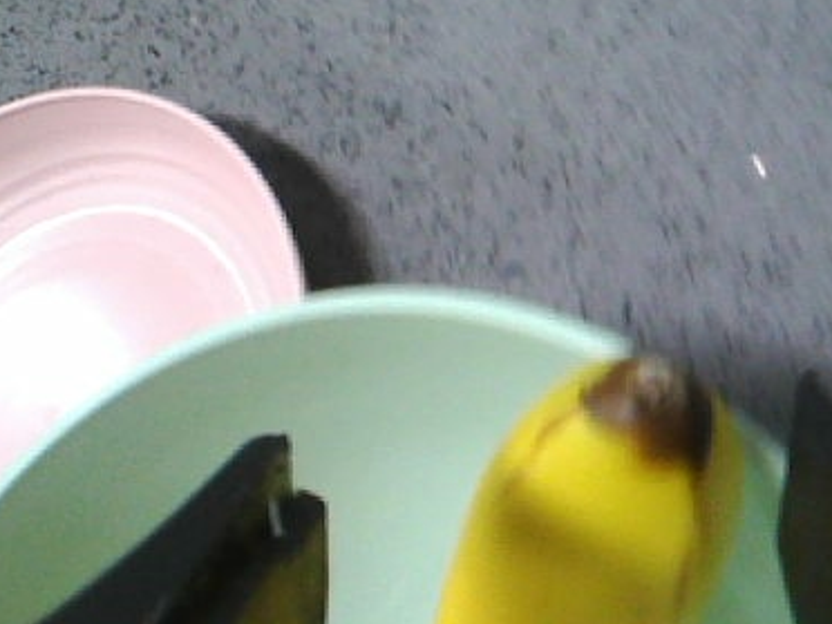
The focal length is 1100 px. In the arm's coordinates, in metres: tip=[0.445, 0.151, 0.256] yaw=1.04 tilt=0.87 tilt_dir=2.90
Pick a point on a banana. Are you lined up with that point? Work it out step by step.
Banana: pixel (602, 522)
Where the gripper would land if it went straight down: (624, 551)
Error right in the picture ~ -0.002 m
Error up in the picture ~ 0.003 m
Picture right, in the arm's axes = (cos(yaw), sin(yaw)) = (cos(1.04), sin(1.04)) = (0.506, 0.862)
Picture up, in the arm's axes = (-sin(yaw), cos(yaw)) = (-0.862, 0.506)
Move = error right * picture right + error up * picture up = -0.002 * (0.506, 0.862) + 0.003 * (-0.862, 0.506) = (-0.004, 0.000) m
New position = tip + move = (0.445, 0.151) + (-0.004, 0.000) = (0.441, 0.151) m
Distance to move = sqrt((-0.004)**2 + 0.000**2) = 0.004 m
Lined up (within 0.02 m)? 0.004 < 0.02, so yes
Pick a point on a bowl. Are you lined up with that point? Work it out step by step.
Bowl: pixel (399, 388)
Where the gripper would land if it went straight down: (624, 551)
Error right in the picture ~ -0.051 m
Error up in the picture ~ 0.038 m
Picture right, in the arm's axes = (cos(yaw), sin(yaw)) = (cos(1.04), sin(1.04)) = (0.506, 0.862)
Picture up, in the arm's axes = (-sin(yaw), cos(yaw)) = (-0.862, 0.506)
Move = error right * picture right + error up * picture up = -0.051 * (0.506, 0.862) + 0.038 * (-0.862, 0.506) = (-0.059, -0.025) m
New position = tip + move = (0.445, 0.151) + (-0.059, -0.025) = (0.386, 0.126) m
Distance to move = sqrt((-0.059)**2 + (-0.025)**2) = 0.064 m
Lined up (within 0.02 m)? 0.064 >= 0.02, so no
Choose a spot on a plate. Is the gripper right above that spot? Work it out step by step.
Plate: pixel (79, 227)
Where the gripper would land if it went straight down: (624, 551)
Error right in the picture ~ -0.194 m
Error up in the picture ~ 0.125 m
Picture right, in the arm's axes = (cos(yaw), sin(yaw)) = (cos(1.04), sin(1.04)) = (0.506, 0.862)
Picture up, in the arm's axes = (-sin(yaw), cos(yaw)) = (-0.862, 0.506)
Move = error right * picture right + error up * picture up = -0.194 * (0.506, 0.862) + 0.125 * (-0.862, 0.506) = (-0.206, -0.104) m
New position = tip + move = (0.445, 0.151) + (-0.206, -0.104) = (0.239, 0.047) m
Distance to move = sqrt((-0.206)**2 + (-0.104)**2) = 0.231 m
Lined up (within 0.02 m)? 0.231 >= 0.02, so no
